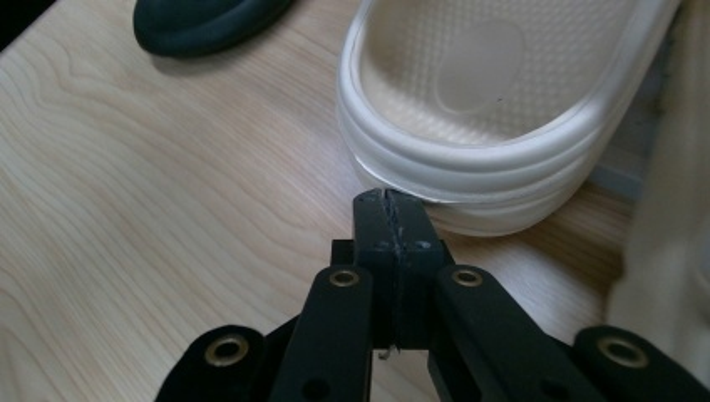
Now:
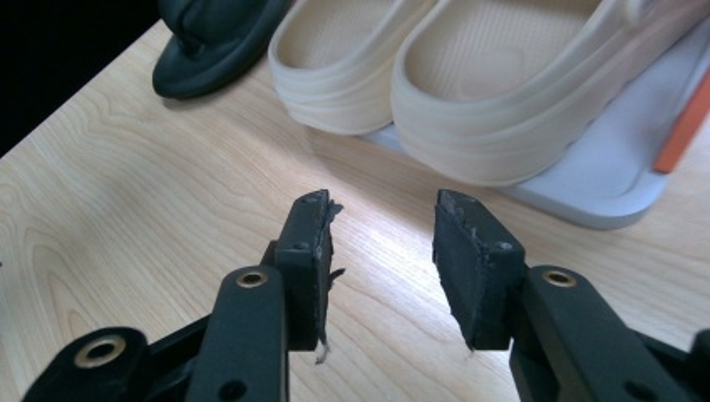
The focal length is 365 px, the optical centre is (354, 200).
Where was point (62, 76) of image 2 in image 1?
out of view
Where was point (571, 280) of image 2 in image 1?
on the gripper
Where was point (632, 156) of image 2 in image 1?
out of view
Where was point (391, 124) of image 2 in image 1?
hidden
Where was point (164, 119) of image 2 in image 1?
[158, 89]
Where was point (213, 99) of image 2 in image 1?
[230, 60]
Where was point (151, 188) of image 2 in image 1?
[149, 201]
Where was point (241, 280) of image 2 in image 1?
on the gripper
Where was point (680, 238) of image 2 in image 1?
out of view
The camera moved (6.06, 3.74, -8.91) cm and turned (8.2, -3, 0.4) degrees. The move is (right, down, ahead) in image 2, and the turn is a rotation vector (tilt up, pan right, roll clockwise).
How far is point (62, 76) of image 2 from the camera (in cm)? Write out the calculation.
Same point in image 1: out of view, so can't triangulate
Depth ≈ 43.9 cm
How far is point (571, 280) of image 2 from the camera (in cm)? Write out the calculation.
Same point in image 1: it moves with the camera, so can't triangulate
Depth ≈ 7.0 cm
